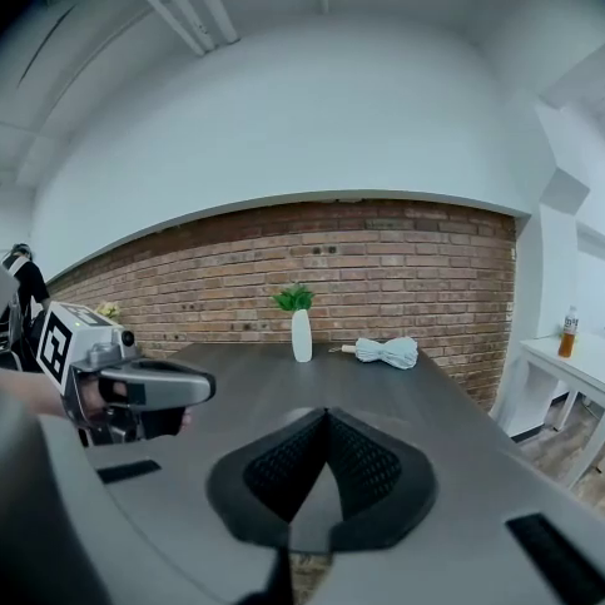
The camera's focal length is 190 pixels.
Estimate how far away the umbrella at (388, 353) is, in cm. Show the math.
True size ≈ 21.9 cm
Endpoints: (355, 353), (416, 353)
Size in pixels = 416 − 355 = 61 px
Depth = focal length × true size ÷ size in pixels = 190 × 21.9 ÷ 61 = 68.2 cm
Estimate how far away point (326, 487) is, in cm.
25.1
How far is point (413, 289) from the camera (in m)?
0.881
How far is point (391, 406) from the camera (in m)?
0.449
